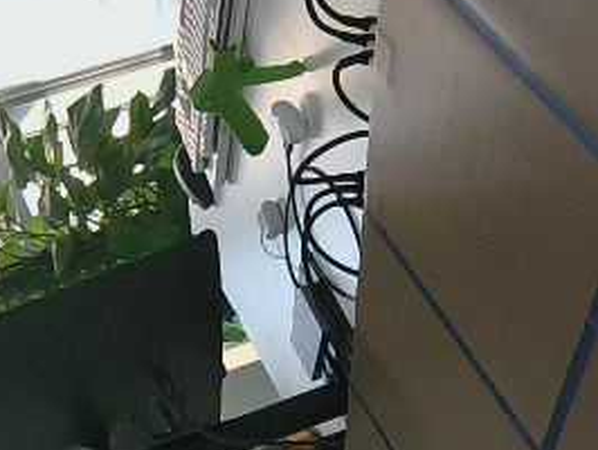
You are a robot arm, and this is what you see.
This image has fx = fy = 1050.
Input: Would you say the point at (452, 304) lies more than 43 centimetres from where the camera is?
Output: yes
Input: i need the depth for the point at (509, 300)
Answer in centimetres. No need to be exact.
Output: roughly 62 centimetres
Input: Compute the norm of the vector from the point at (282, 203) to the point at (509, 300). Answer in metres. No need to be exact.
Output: roughly 0.64 metres
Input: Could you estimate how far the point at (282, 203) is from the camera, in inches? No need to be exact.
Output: roughly 49 inches
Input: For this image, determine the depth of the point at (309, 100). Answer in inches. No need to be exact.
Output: roughly 42 inches
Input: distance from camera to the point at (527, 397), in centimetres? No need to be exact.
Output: roughly 64 centimetres
